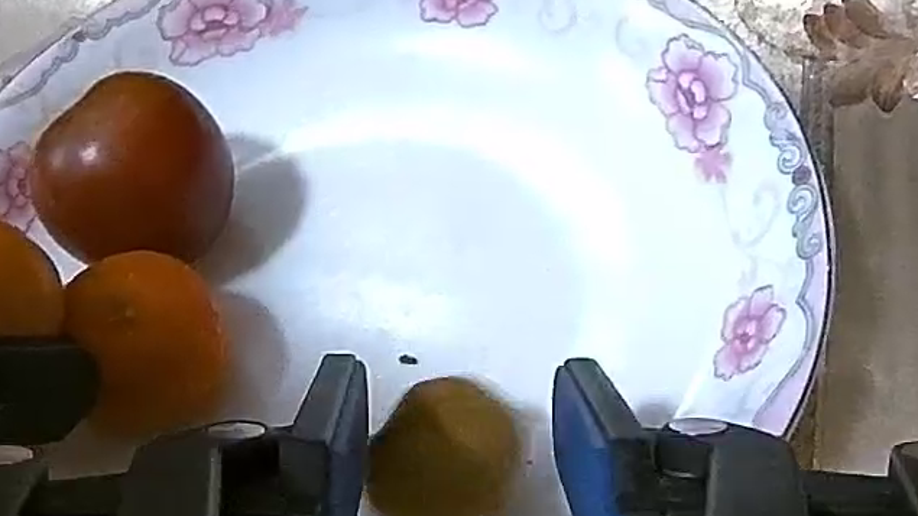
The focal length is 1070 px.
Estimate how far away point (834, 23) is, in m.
0.249
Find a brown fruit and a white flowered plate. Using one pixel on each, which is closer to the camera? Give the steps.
Brown fruit: pixel (136, 171), depth ≈ 19.8 cm
White flowered plate: pixel (506, 156), depth ≈ 23.0 cm
Compare the depths: 19.8 < 23.0
Closer: brown fruit
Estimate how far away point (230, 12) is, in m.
0.251
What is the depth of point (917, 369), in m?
0.192
